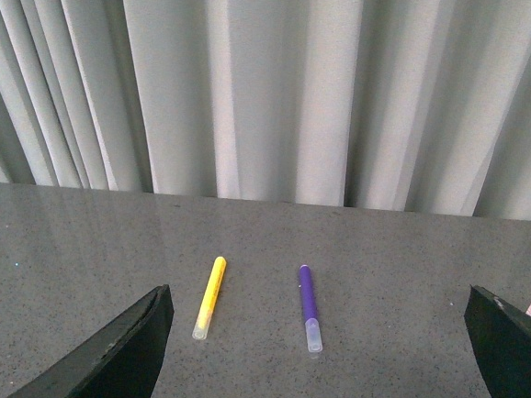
**Question:** Suppose you drive the end effector forward by 30 centimetres. Would you still come up short of the yellow marker?
**Answer:** nope

**Question:** how much left or right till im lined up with the yellow marker
Answer in centimeters. No need to be exact. Write numbers in words.
**Answer:** left by nine centimetres

**Question:** What is the fingertip distance to the purple pen (centimeters)? No need to be exact. Write numbers in words.
**Answer:** thirty-four centimetres

